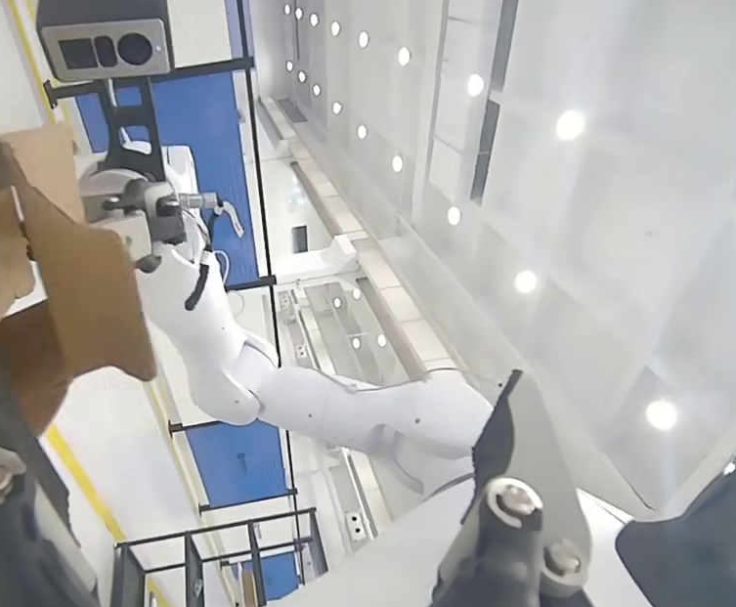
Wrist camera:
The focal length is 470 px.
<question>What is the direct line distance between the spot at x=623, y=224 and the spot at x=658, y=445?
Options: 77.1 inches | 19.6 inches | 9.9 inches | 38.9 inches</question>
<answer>77.1 inches</answer>
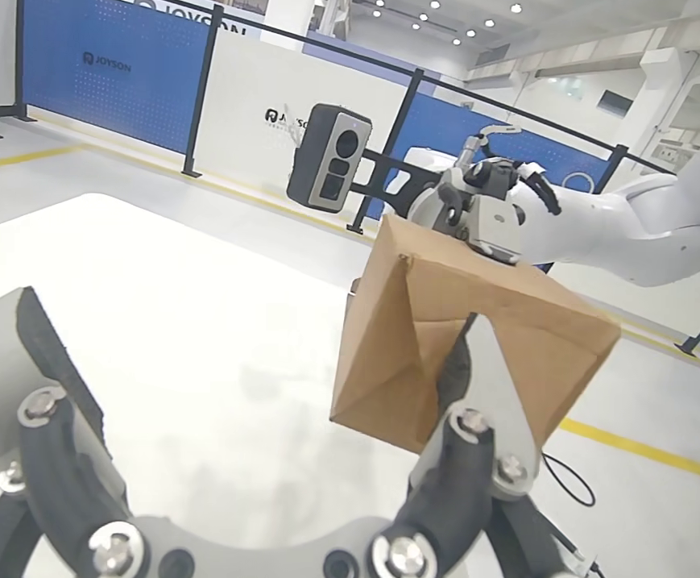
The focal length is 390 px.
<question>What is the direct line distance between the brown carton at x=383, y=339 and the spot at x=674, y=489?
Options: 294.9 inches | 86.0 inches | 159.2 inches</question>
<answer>86.0 inches</answer>
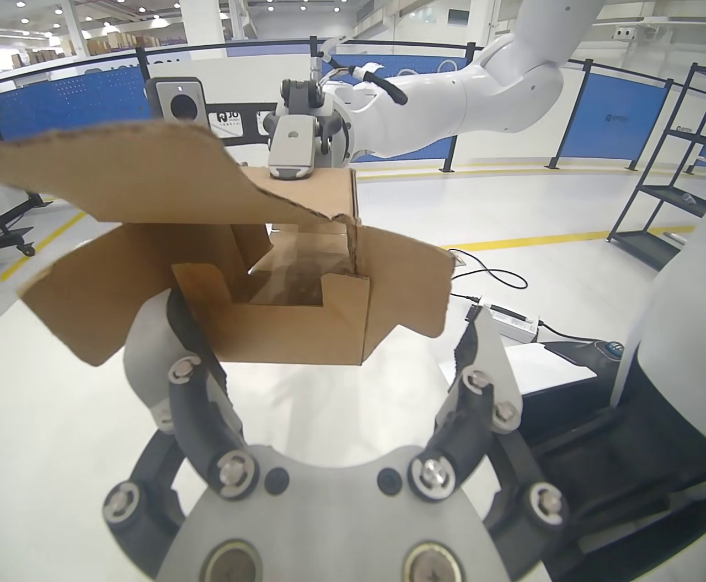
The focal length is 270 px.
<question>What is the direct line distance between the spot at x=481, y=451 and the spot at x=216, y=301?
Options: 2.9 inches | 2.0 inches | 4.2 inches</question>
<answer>4.2 inches</answer>
